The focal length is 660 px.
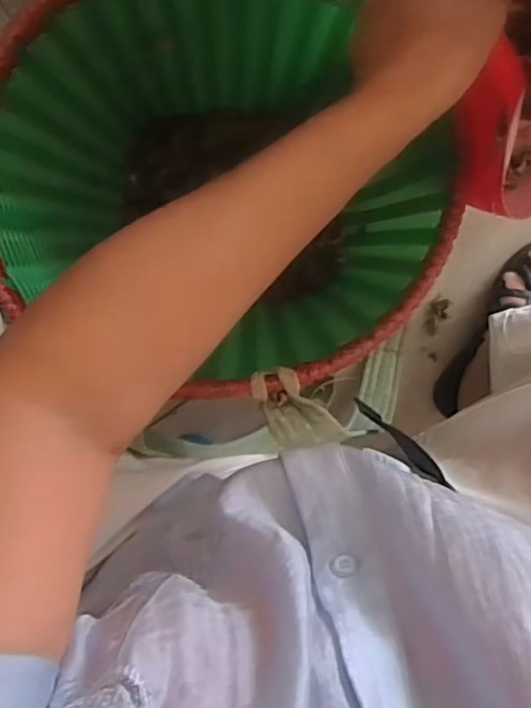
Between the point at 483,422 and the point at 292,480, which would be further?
the point at 483,422

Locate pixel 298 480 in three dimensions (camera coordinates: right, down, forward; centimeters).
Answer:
(1.6, 6.0, 32.1)

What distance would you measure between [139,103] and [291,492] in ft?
1.53

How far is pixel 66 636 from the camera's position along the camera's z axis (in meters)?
0.23

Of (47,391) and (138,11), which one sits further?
(138,11)

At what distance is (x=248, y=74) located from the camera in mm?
619

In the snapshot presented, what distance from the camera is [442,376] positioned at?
30.65 inches

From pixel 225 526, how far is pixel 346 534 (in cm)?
5.6

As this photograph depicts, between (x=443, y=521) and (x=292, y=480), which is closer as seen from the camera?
(x=443, y=521)

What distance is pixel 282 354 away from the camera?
0.53 meters

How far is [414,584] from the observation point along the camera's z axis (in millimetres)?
263

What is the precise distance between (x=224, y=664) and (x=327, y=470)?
0.371ft

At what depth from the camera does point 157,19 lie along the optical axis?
525 millimetres

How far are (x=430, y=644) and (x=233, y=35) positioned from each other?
506 millimetres

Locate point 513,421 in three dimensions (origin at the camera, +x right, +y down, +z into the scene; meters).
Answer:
(0.175, 0.047, 0.457)

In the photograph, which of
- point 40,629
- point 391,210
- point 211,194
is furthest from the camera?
point 391,210

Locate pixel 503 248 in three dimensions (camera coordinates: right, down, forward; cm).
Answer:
(29.2, -12.9, 78.3)

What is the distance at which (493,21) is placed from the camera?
30.7 cm

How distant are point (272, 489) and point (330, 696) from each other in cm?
11.3

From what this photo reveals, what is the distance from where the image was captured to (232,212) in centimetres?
27.8

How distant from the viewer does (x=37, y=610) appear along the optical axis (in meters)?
0.22

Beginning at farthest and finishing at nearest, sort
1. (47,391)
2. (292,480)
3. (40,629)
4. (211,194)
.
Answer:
(292,480) > (211,194) > (47,391) > (40,629)

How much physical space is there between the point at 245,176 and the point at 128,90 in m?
0.39
